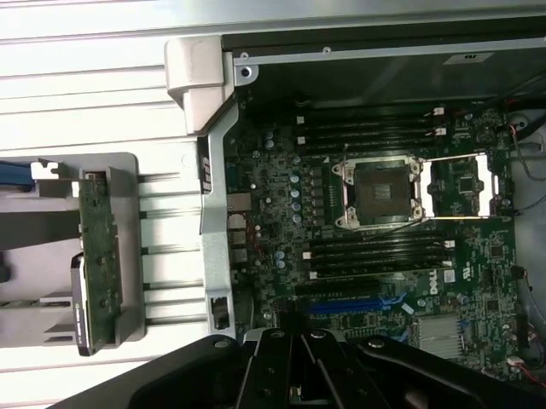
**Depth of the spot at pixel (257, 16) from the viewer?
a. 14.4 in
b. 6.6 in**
a

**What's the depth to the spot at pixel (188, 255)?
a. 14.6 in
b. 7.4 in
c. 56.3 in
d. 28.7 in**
a

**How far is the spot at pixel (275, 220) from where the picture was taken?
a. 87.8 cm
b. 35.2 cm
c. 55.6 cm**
b

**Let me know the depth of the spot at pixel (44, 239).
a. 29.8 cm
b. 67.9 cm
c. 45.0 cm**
a

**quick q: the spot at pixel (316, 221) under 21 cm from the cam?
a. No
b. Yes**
a

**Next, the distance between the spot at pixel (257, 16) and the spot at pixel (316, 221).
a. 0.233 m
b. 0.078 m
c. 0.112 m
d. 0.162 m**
a

